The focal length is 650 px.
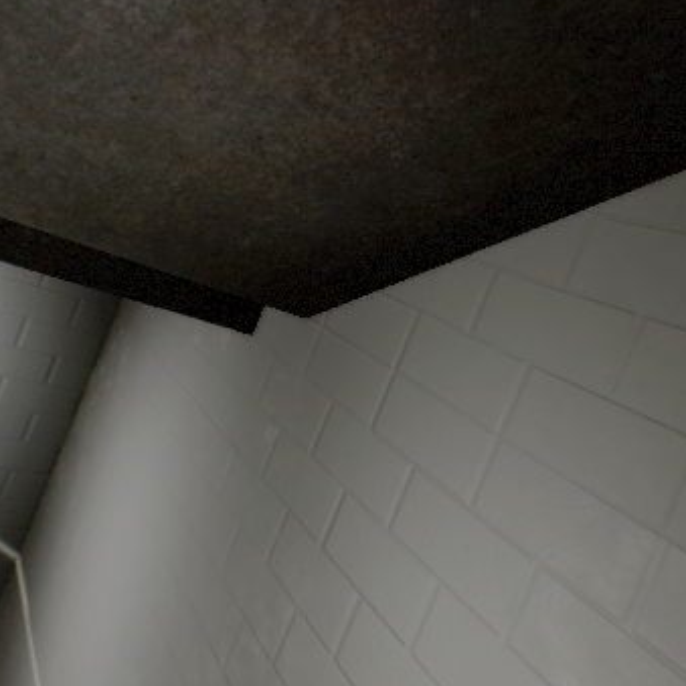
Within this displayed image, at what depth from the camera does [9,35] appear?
39.7 inches

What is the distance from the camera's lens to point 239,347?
2.42 metres

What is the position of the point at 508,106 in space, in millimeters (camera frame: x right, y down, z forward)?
(278, -394, 1029)

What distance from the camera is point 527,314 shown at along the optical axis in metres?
1.37

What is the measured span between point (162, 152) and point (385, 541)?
985 millimetres

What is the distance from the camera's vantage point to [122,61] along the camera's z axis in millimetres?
1035

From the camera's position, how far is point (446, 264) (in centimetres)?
162

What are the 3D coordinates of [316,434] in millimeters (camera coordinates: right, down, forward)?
(-65, 254, 1884)

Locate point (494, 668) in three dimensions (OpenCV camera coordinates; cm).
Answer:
(29, 60, 123)

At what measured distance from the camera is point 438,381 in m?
1.54

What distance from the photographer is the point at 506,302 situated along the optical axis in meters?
1.42

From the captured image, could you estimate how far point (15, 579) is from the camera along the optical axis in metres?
3.81

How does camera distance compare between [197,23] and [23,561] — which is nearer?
[197,23]

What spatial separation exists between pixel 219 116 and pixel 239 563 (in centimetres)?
138

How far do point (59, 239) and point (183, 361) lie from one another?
930mm

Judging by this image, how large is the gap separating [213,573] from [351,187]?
1.39 metres

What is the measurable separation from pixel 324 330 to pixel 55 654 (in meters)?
2.08

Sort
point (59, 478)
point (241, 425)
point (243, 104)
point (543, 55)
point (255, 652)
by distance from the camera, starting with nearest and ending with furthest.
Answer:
1. point (543, 55)
2. point (243, 104)
3. point (255, 652)
4. point (241, 425)
5. point (59, 478)

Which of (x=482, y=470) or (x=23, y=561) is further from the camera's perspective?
(x=23, y=561)

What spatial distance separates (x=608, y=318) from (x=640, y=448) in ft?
0.83

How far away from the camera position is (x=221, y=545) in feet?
7.04

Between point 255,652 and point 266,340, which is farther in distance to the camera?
point 266,340

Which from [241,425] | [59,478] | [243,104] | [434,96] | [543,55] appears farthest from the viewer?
[59,478]
